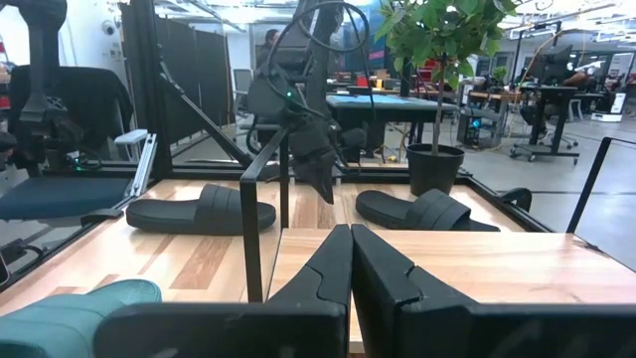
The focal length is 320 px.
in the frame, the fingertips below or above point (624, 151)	below
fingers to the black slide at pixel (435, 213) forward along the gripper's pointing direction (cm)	34.6
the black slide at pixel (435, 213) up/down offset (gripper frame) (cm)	down: 16.2
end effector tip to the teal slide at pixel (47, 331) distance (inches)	10.2
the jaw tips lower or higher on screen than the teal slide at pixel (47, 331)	higher
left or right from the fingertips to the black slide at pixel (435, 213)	right
